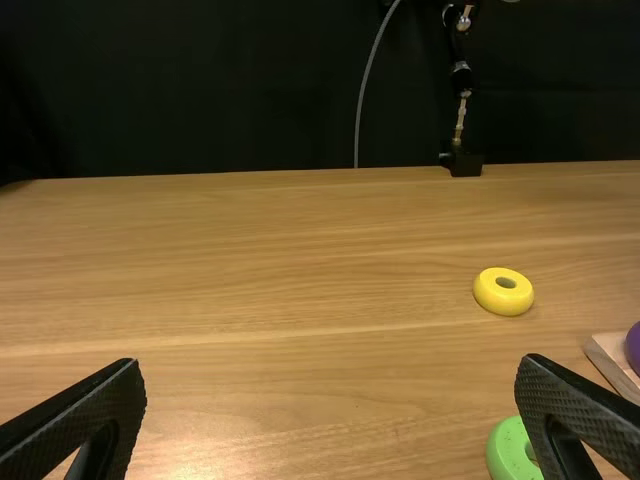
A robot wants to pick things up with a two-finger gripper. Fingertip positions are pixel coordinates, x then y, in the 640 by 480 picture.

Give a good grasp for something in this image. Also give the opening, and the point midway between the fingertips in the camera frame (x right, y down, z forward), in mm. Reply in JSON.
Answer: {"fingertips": [[460, 285], [545, 311]], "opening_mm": 70, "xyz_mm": [154, 52, 339]}

